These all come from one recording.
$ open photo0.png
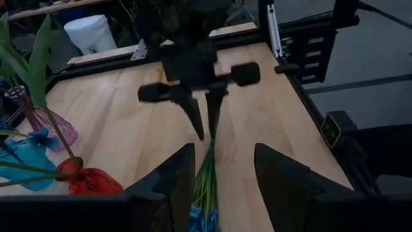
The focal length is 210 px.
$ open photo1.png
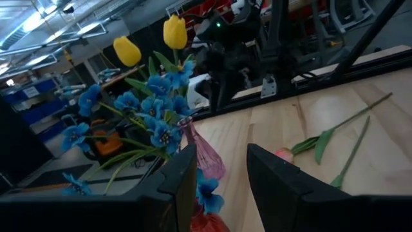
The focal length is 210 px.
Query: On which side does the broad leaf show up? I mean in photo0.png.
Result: Left
